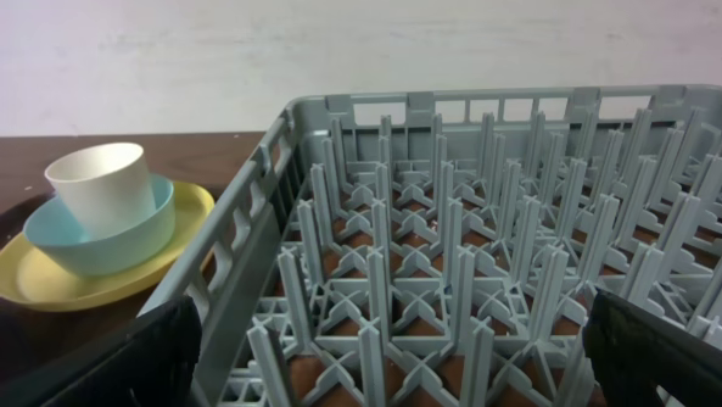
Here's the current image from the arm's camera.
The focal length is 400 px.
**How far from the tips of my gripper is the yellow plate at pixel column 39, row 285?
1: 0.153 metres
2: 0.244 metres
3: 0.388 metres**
3: 0.388 metres

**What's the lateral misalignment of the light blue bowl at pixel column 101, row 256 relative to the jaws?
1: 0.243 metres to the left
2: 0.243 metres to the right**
1: 0.243 metres to the left

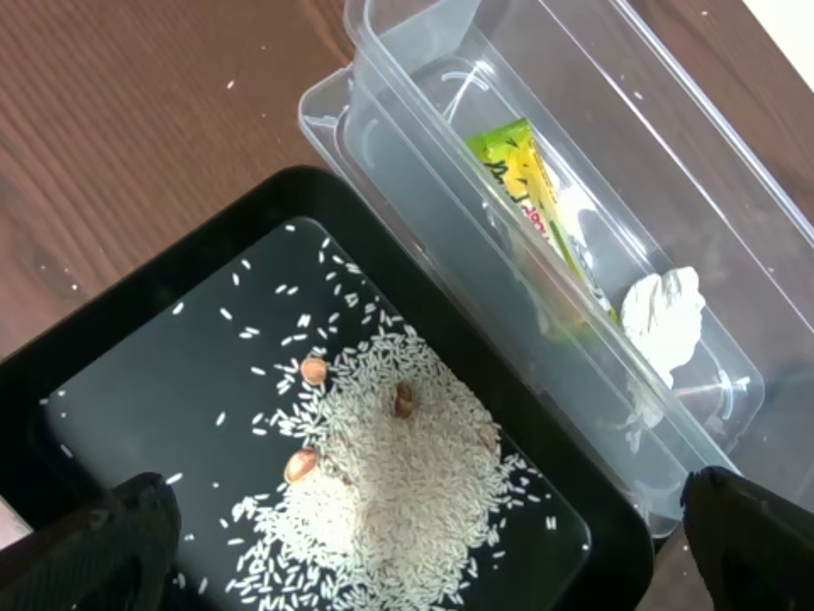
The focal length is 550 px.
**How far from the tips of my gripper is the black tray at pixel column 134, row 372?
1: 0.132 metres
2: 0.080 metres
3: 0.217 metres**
3: 0.217 metres

